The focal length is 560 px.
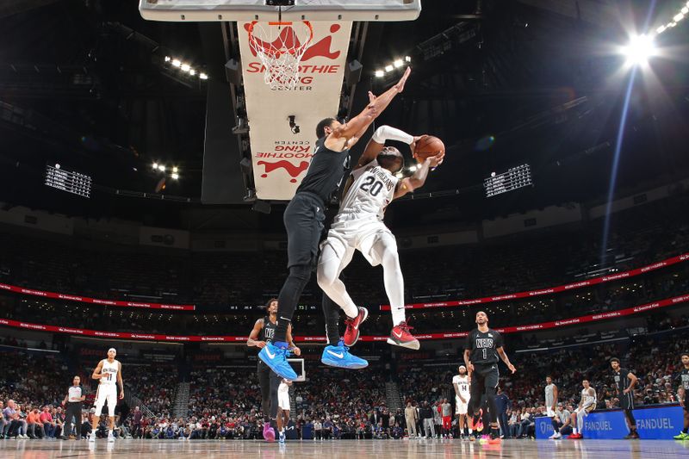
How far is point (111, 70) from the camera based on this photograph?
60.7 feet

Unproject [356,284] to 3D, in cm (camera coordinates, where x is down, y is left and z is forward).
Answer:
(327, -69, 3331)

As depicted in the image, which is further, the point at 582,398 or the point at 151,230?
the point at 151,230

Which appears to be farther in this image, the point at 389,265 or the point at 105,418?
the point at 105,418

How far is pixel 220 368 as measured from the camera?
3067cm

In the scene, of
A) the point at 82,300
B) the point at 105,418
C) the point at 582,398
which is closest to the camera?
the point at 582,398

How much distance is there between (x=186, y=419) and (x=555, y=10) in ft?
75.0

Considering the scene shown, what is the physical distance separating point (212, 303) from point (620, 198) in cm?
2291

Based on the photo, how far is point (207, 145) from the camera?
900cm

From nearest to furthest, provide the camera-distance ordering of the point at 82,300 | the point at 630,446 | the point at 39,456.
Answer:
the point at 39,456, the point at 630,446, the point at 82,300

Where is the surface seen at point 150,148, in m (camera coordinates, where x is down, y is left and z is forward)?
(-3.83, 9.19, 26.55)

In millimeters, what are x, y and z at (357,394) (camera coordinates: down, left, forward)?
(8493, -686, 28828)

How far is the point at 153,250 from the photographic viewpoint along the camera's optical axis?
3350cm

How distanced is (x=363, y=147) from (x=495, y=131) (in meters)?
18.6

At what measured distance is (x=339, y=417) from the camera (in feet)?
86.6

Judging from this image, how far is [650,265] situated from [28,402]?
27.1 metres

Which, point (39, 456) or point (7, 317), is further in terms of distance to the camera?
point (7, 317)

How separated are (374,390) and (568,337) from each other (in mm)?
10605

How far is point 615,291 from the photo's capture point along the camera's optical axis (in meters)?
28.4

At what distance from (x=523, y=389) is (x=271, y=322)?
67.5 feet

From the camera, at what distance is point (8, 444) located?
7.82 meters

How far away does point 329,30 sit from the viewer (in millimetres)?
6852

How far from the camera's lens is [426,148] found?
16.3 feet
